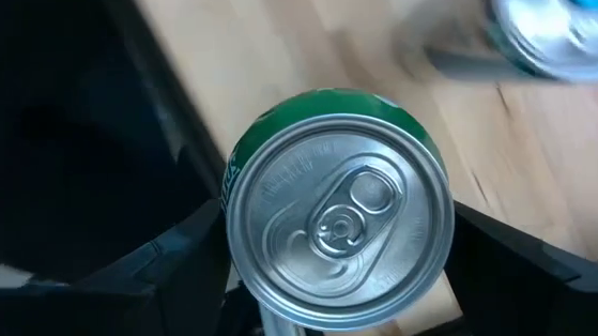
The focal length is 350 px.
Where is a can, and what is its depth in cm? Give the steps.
Location: (337, 201)
Edge pixels: (314, 90), (361, 328)
Size in the image = sqrt((361 - 314)^2 + (328 - 90)^2) = 243 px
Physical size: about 6.7 cm
Depth = focal length * physical size / size in the image = 350 * 6.7 / 243 = 9.7 cm
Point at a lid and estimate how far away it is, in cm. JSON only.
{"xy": [575, 12], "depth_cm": 9.3}
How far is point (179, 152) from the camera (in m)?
0.250
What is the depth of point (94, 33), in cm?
23.6
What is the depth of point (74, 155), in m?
0.258
